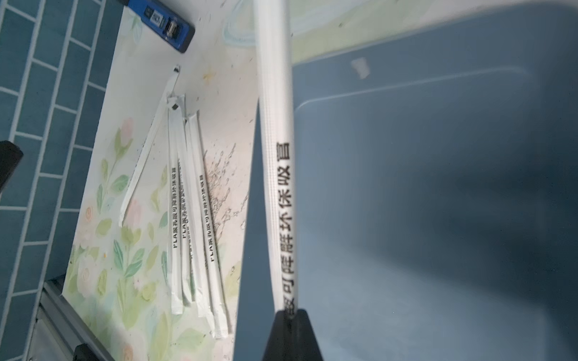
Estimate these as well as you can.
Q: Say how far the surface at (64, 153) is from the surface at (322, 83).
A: about 551 mm
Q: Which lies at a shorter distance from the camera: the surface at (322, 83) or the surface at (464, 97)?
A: the surface at (464, 97)
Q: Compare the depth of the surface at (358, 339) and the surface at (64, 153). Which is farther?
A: the surface at (64, 153)
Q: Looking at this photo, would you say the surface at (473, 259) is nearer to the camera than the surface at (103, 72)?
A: yes
